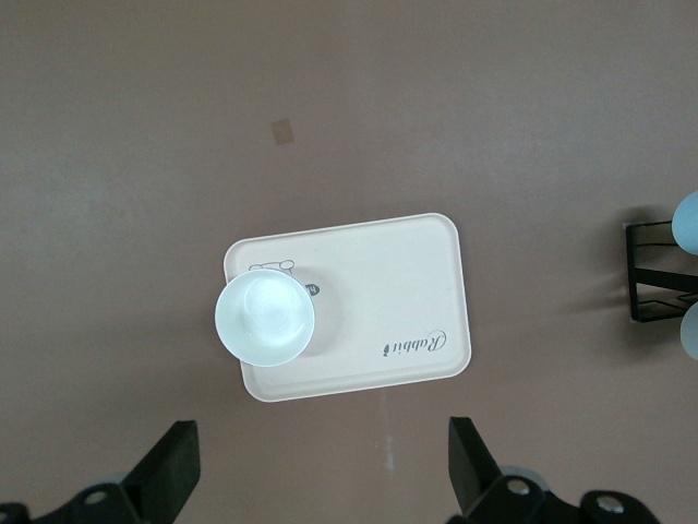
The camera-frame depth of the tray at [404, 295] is fifty-six centimetres.
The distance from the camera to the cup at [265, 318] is fifty-four centimetres.
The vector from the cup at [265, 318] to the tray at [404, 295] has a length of eighteen centimetres.
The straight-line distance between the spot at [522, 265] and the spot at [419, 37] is thirty-two centimetres.
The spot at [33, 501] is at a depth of fifty-eight centimetres.
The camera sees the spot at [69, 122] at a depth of fifty-three centimetres.
